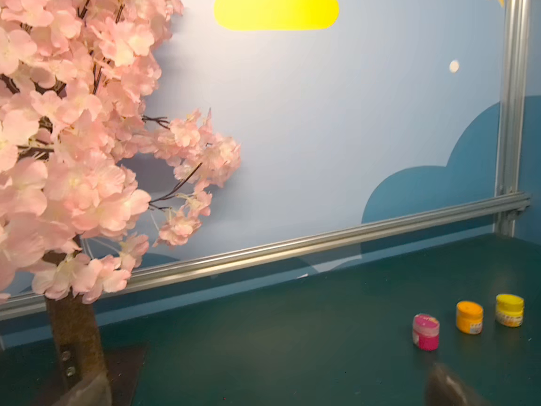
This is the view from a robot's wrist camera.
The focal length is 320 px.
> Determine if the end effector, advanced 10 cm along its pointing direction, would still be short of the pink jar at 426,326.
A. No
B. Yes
B
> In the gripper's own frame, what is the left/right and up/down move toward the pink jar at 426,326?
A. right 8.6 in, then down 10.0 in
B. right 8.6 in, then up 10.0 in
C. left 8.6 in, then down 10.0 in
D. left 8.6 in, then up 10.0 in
A
